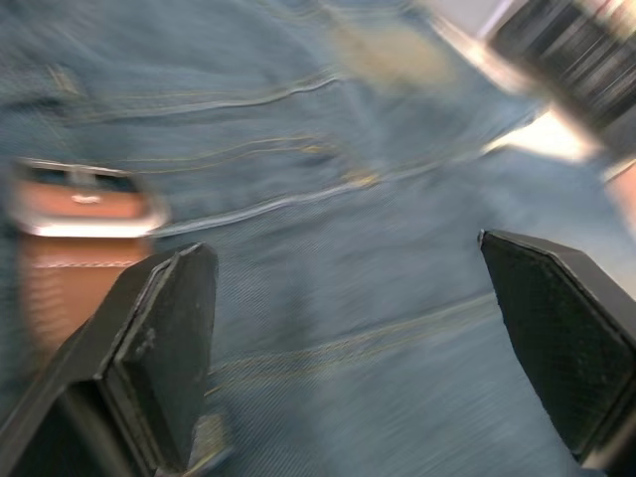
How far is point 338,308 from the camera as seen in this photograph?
0.177 metres

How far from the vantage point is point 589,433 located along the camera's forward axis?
0.065 meters

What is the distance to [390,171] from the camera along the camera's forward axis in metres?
0.245

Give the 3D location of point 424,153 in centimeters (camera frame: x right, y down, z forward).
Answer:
(7.4, -5.8, 26.9)

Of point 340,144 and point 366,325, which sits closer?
point 366,325

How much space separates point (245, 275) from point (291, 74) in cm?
17.9

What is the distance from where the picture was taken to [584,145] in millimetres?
433

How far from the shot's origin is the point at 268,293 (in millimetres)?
166

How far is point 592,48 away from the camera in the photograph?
43.5 centimetres

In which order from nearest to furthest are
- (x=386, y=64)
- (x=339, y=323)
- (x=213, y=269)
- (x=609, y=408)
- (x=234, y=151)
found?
(x=609, y=408) < (x=213, y=269) < (x=339, y=323) < (x=234, y=151) < (x=386, y=64)

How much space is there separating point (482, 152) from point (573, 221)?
89 mm

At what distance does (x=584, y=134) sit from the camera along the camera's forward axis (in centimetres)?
45.2

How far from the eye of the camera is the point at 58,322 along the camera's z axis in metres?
0.114

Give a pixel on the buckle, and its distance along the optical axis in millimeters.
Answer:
[83,204], 133 millimeters

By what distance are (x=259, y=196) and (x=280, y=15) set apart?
22.0 centimetres

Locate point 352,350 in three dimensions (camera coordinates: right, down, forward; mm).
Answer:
(15, 48, 169)

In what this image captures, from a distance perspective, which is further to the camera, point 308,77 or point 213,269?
point 308,77

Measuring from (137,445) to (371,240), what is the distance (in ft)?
0.520
